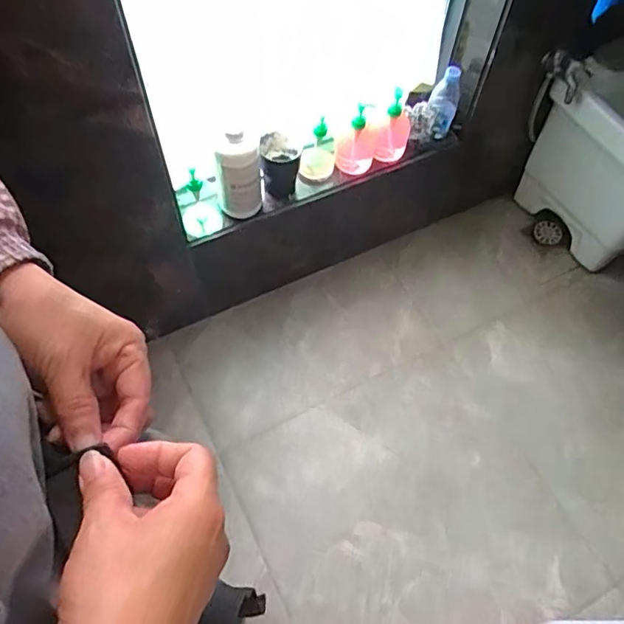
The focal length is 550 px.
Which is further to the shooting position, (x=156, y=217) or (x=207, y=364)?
(x=207, y=364)

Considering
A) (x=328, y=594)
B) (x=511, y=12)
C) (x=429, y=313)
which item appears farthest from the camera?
(x=429, y=313)

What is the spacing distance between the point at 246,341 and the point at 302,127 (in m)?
0.53

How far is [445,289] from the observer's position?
1373 millimetres

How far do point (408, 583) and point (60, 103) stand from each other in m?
1.04

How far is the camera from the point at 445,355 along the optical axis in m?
1.30

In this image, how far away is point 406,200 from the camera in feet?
4.16

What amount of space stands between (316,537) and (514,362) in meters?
0.60

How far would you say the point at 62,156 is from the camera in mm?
787

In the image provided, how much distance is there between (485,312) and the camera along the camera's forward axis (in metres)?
1.34

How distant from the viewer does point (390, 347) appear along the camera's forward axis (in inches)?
52.28

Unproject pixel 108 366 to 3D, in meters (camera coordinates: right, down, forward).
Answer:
(-0.119, 0.032, 0.320)

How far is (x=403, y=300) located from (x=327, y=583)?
0.68 metres

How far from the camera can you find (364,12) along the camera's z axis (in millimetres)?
653

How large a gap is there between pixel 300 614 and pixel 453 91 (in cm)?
105.7

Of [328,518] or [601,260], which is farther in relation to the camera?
[601,260]

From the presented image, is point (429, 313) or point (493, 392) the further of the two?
point (429, 313)

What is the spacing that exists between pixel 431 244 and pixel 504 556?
75.7 cm

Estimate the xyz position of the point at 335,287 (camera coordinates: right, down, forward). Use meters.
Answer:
(0.060, -0.064, 1.409)

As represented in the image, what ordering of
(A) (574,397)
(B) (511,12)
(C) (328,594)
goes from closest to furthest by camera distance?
1. (B) (511,12)
2. (C) (328,594)
3. (A) (574,397)

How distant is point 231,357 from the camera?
132.3 cm

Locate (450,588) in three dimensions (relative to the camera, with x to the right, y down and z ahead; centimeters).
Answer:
(27.4, 54.9, 108.3)

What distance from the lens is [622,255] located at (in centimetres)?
146.3
